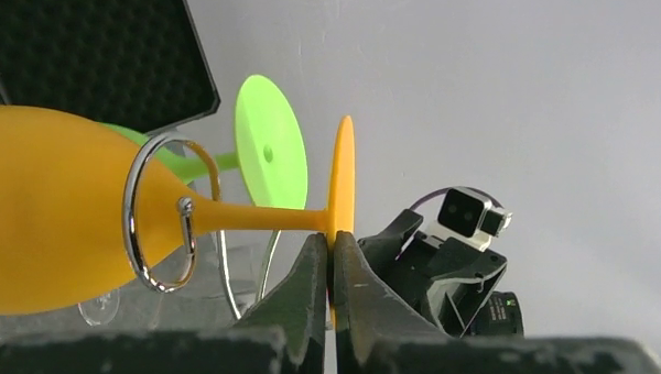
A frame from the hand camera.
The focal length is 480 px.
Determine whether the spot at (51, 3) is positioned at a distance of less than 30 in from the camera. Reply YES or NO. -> YES
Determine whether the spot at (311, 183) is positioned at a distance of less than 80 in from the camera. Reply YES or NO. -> YES
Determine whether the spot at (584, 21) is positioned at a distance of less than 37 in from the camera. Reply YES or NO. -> YES
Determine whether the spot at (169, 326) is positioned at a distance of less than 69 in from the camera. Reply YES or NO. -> YES
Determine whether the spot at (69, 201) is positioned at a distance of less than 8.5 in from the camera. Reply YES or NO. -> YES
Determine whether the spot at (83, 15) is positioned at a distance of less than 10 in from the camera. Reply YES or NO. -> NO
